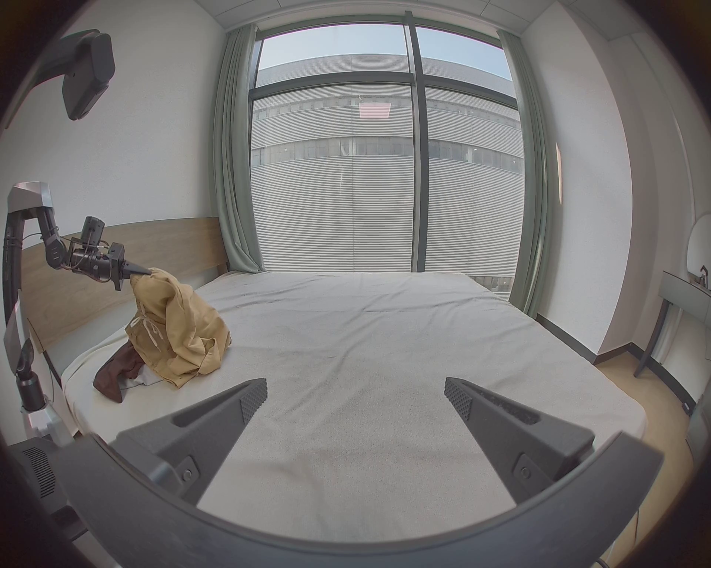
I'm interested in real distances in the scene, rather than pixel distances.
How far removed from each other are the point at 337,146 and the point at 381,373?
5.247 ft

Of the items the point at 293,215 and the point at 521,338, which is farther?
the point at 293,215

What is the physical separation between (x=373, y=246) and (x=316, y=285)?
63.7 centimetres

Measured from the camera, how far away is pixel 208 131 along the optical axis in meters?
1.08

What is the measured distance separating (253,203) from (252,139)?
593 mm

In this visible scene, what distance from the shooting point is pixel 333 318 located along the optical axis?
754 millimetres

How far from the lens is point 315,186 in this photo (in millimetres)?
1426

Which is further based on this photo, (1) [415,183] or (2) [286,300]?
(1) [415,183]

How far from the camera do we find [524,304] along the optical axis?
1313 mm

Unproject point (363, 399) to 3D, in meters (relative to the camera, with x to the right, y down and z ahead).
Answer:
(0.019, 0.252, 0.383)

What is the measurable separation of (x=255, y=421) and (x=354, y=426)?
20.5 cm

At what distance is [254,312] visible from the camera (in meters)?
0.79

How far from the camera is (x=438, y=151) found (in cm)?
120.6

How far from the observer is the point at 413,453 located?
256mm

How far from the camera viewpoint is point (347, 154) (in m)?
1.35

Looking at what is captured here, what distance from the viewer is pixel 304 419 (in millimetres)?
333

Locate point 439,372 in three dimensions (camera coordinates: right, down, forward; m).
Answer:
(0.218, 0.228, 0.444)

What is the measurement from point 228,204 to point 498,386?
1.82m

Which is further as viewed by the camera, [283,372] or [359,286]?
[359,286]

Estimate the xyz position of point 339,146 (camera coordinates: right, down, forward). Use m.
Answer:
(-0.125, -1.096, 1.328)

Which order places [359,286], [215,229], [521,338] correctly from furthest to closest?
[215,229] → [359,286] → [521,338]

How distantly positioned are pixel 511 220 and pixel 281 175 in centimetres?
197.2

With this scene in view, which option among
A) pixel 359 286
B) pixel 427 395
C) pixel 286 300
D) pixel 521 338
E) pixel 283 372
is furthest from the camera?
pixel 359 286
